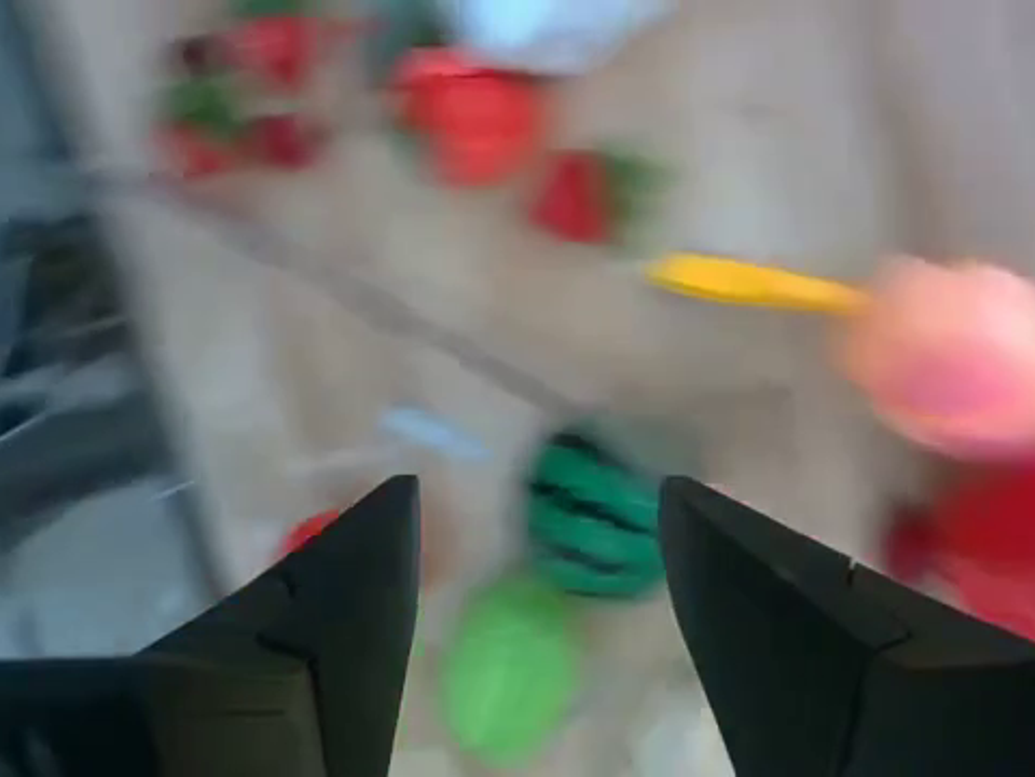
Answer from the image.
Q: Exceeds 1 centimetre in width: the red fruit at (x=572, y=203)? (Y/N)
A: Y
